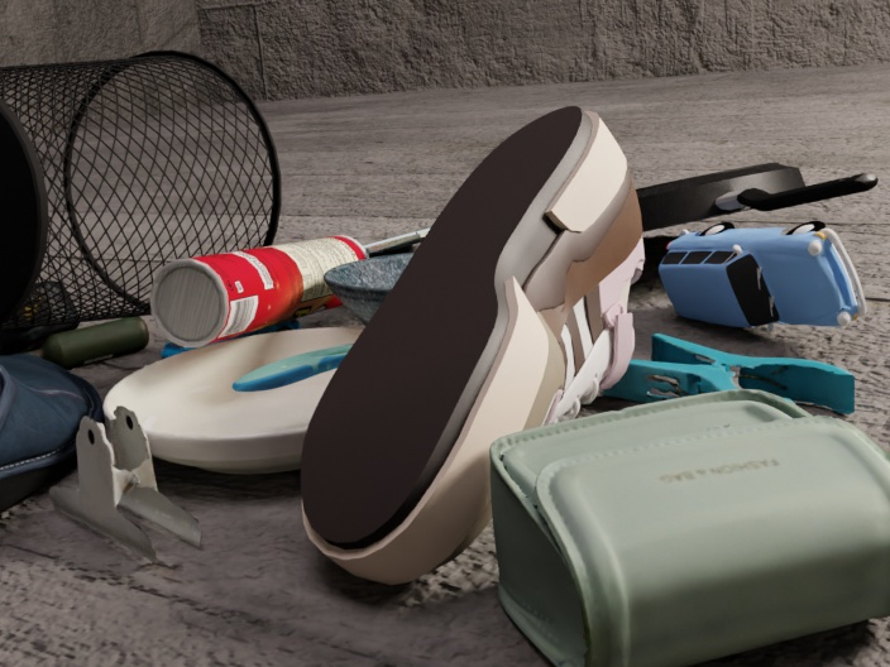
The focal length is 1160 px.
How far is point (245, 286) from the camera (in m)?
0.715
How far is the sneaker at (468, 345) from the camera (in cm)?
54.1
